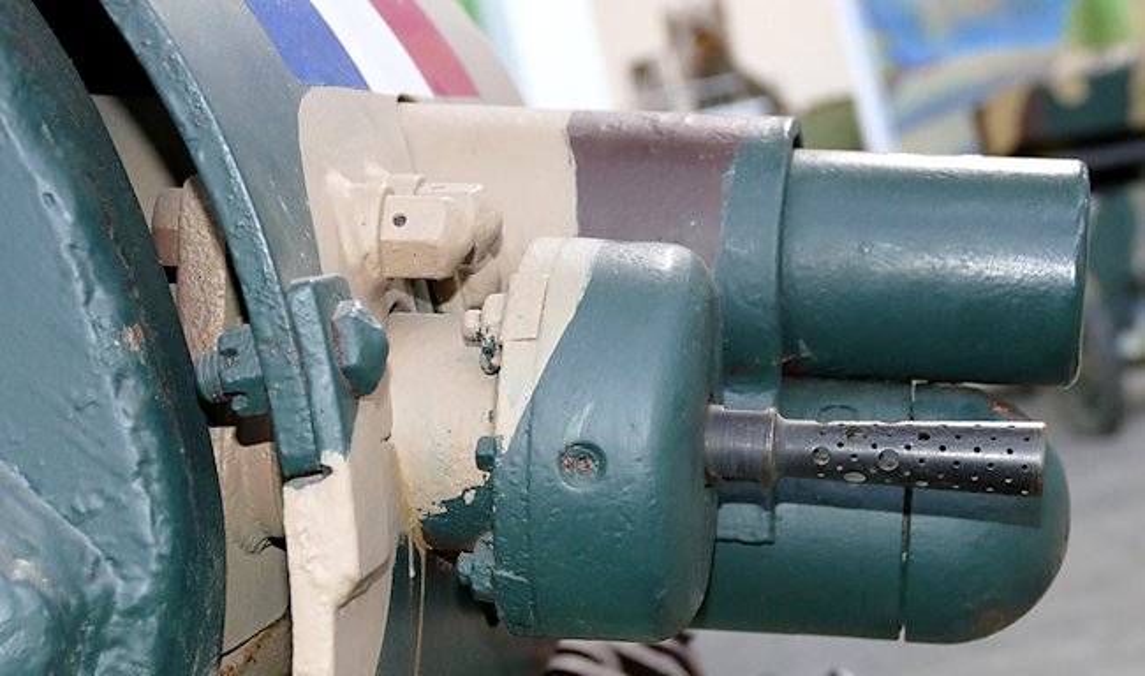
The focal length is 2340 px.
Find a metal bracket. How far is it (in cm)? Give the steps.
Location: (333, 361)
Opposite edges: (319, 470), (337, 275)
Size in the image = sqrt((337 - 319)^2 + (470 - 275)^2) = 196 px
Physical size: about 9.2 cm
Distance = focal length * physical size / size in the image = 2340 * 9.2 / 196 = 109.8 cm
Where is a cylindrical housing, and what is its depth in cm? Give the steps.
Location: (892, 541)
Opposite edges: (712, 569), (1068, 513)
Size in the image = sqrt((1068 - 712)^2 + (569 - 513)^2) = 360 px
Physical size: about 20.9 cm
Distance = focal length * physical size / size in the image = 2340 * 20.9 / 360 = 135.8 cm
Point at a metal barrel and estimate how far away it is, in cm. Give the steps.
Location: (878, 453)
Opposite edges: (705, 442), (1043, 460)
Size in the image = sqrt((1043 - 705)^2 + (460 - 442)^2) = 338 px
Physical size: about 16.8 cm
Distance = focal length * physical size / size in the image = 2340 * 16.8 / 338 = 116.3 cm
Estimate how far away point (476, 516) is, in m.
1.206
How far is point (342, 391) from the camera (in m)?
1.100
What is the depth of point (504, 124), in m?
1.357
